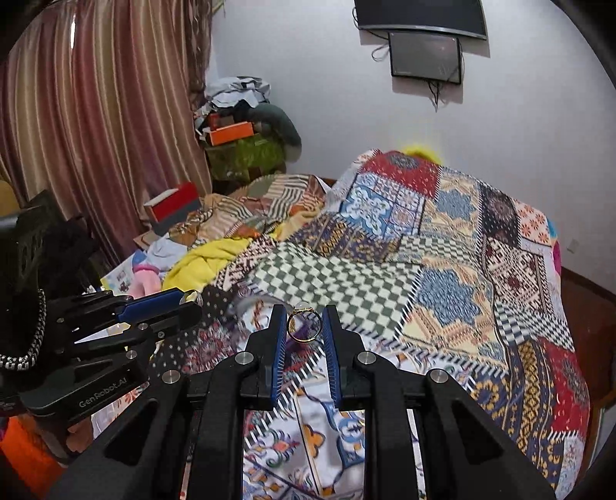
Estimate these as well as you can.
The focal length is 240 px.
[request] What is the distance between the camera and the spot at pixel column 156, row 110? Give it in cm. Leave out the unit.
[reply] 127
[request] What is the distance between the camera and the spot at pixel column 207, row 157? Give it in cm. Leave out the unit.
[reply] 162
[request] What is the distance between the camera and the spot at pixel column 253, row 133? Give it in cm. Leave out the unit.
[reply] 138
[request] What is the distance between the camera and the spot at pixel column 409, row 282? Give it in cm. Leave out the unit.
[reply] 33
[request] What is the distance between the camera and the spot at pixel column 378, row 89? Give it in cm. Leave out the unit.
[reply] 111
